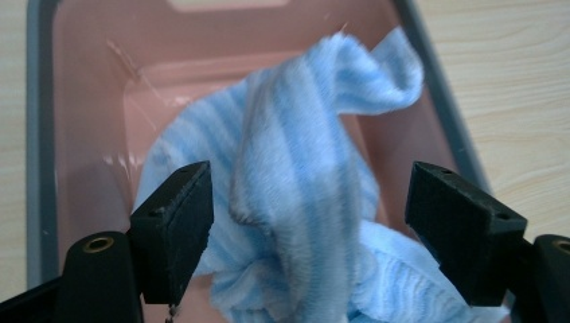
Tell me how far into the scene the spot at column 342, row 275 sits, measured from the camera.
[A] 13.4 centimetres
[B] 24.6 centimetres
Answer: [A] 13.4 centimetres
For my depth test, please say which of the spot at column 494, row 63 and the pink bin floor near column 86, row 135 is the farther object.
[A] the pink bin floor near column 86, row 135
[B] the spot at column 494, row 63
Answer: [B] the spot at column 494, row 63
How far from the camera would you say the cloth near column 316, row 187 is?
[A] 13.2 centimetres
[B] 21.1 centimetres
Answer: [A] 13.2 centimetres
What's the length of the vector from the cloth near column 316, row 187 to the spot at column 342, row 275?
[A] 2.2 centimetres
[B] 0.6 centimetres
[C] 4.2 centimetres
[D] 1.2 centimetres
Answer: [C] 4.2 centimetres
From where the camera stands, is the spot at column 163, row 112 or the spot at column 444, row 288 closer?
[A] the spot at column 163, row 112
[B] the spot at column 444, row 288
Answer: [B] the spot at column 444, row 288
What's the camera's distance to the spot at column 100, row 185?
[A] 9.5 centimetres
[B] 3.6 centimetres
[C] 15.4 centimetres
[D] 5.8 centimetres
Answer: [C] 15.4 centimetres
